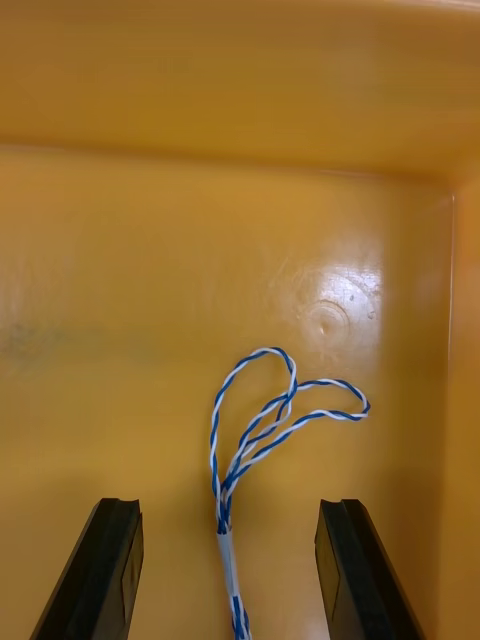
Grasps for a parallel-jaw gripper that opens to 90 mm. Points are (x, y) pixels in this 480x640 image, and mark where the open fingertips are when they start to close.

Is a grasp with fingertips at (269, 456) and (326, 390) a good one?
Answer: No

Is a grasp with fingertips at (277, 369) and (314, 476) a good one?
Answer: Yes

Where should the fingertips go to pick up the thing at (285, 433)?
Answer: [[257, 395], [297, 469]]

